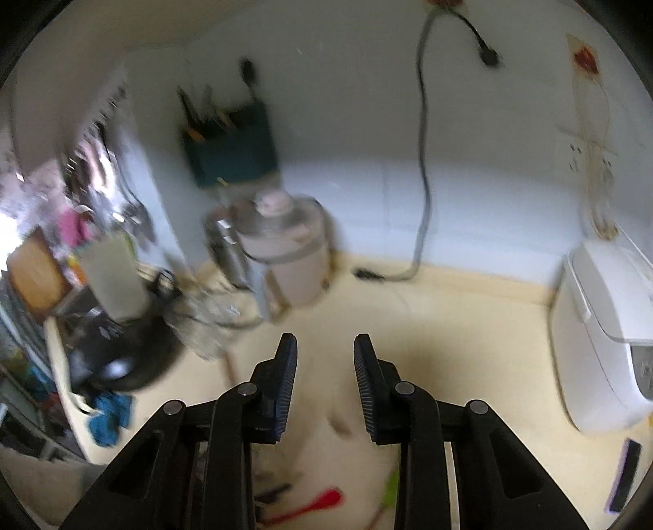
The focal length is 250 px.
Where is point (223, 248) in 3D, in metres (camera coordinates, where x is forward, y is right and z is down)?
(0.513, -0.219, -0.066)

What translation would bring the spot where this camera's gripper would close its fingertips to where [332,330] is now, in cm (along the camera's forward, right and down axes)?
(32.1, 1.3, 5.7)

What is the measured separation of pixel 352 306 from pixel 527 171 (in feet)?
1.38

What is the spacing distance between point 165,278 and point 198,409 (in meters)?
0.54

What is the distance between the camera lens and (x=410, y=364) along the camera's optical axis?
1.195 feet

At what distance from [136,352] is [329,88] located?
57.6 cm

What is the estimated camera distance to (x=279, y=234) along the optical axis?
0.39 metres

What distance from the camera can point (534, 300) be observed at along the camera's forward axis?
1.312 feet

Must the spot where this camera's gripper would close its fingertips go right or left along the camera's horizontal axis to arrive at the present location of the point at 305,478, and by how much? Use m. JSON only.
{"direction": "left", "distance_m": 0.026}

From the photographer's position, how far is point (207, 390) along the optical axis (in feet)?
1.20

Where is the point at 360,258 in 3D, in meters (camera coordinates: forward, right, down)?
(0.549, 0.079, -0.045)

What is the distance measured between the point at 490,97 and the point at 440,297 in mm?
391

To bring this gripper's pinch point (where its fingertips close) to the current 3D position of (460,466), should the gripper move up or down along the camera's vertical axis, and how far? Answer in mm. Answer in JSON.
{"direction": "down", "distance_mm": 21}

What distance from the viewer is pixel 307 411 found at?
1.070 ft

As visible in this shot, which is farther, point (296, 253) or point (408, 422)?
point (296, 253)

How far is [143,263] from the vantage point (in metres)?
0.69

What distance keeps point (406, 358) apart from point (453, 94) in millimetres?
433

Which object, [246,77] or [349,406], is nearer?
[349,406]

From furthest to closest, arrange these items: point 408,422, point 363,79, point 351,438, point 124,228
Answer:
point 124,228 > point 363,79 > point 351,438 > point 408,422

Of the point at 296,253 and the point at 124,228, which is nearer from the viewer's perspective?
the point at 296,253

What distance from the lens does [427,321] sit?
0.43m

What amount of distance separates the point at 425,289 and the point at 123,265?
618mm

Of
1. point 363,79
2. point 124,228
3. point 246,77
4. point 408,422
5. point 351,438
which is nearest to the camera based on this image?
point 408,422

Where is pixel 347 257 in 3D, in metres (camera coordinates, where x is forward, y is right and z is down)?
(0.561, 0.050, -0.047)

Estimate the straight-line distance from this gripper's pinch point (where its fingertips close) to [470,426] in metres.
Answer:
0.08

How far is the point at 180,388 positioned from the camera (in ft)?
1.21

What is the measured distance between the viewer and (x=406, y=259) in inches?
19.95
